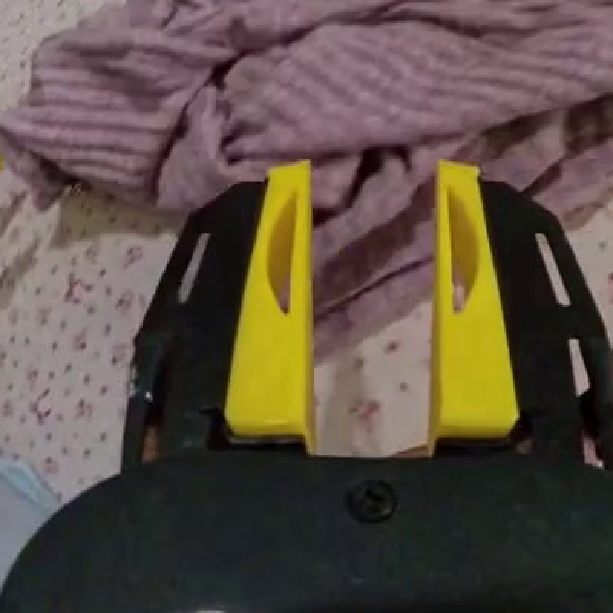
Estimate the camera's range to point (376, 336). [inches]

9.5 in

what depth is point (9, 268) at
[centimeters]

38.7 cm

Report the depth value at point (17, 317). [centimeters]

37.3 cm

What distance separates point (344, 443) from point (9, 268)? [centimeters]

36.2 cm

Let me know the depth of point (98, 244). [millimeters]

330 mm

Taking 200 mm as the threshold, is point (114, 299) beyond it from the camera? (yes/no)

yes

